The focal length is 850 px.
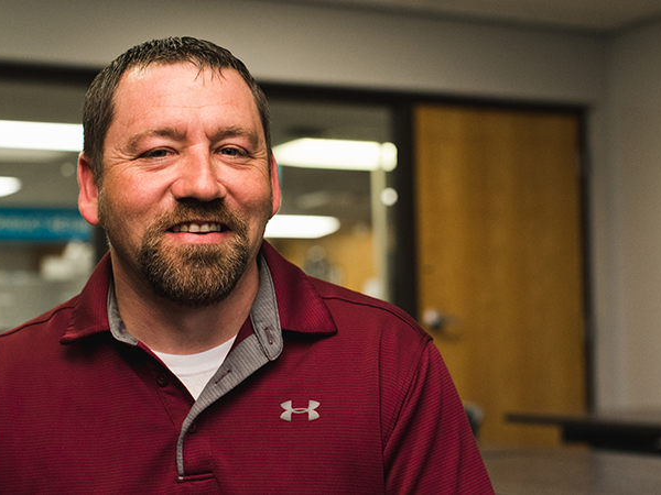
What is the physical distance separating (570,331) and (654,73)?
1452mm

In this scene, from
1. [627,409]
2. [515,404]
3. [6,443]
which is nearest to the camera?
[6,443]

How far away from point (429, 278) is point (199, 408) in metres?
3.36

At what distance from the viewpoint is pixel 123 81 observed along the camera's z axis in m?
1.19

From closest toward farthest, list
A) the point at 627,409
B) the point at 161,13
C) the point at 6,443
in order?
the point at 6,443 → the point at 627,409 → the point at 161,13

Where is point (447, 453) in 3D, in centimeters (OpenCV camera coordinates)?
(15, 27, 111)

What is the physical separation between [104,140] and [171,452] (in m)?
0.46

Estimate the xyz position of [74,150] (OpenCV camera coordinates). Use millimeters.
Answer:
(-1158, -441, 3801)

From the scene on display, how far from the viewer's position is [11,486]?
106 cm

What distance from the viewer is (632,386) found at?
4665 mm

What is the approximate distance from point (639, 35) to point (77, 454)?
4307mm

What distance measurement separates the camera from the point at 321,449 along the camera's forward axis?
1087 millimetres

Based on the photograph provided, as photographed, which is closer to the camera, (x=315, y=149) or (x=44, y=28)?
(x=44, y=28)

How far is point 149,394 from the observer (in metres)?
1.10

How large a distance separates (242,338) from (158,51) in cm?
42

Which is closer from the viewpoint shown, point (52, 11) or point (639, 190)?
point (52, 11)

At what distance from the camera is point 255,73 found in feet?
12.9

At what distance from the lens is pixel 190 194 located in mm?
1122

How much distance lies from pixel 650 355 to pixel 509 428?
33.5 inches

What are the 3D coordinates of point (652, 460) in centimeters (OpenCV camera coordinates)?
(70, 47, 188)

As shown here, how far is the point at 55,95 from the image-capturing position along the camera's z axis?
3.77m

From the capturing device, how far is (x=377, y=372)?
3.74 feet
